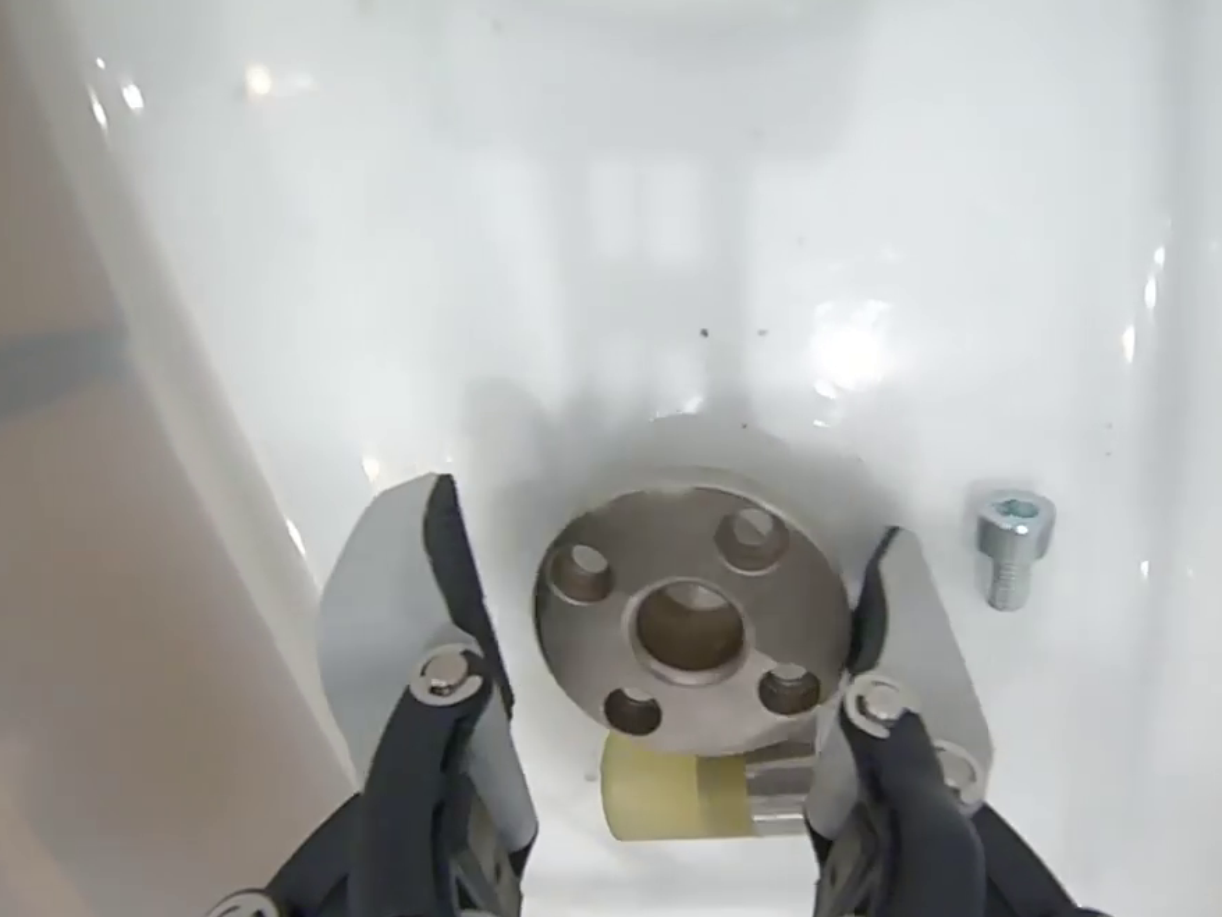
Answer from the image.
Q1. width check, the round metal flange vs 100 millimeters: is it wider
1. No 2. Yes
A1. 1.

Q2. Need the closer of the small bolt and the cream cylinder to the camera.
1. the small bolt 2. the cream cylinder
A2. 1.

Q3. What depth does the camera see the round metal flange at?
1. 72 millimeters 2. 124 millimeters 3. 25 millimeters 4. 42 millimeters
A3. 2.

